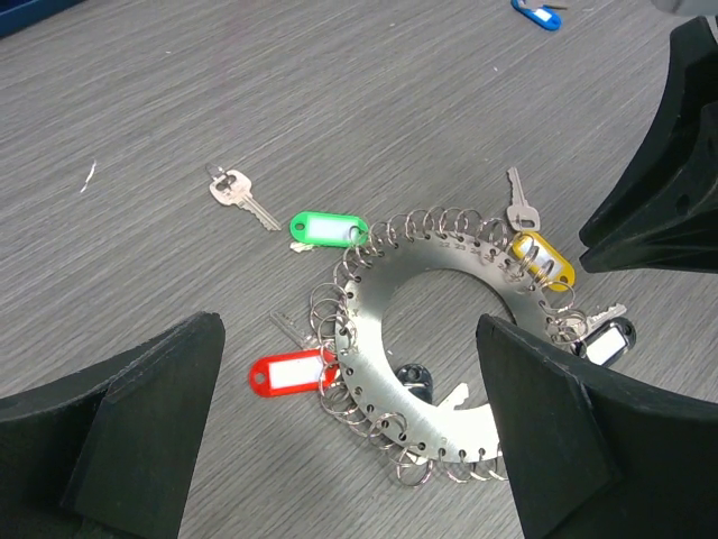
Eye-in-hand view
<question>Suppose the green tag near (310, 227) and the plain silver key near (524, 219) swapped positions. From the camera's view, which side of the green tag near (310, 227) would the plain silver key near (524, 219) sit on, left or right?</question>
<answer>Left.</answer>
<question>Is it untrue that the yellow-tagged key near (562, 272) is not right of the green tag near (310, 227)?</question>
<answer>Yes.</answer>
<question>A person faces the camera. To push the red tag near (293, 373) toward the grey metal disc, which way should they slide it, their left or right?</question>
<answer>Left.</answer>
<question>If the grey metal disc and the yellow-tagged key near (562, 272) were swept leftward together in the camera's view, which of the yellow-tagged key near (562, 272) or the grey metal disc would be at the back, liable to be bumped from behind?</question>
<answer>The yellow-tagged key.</answer>
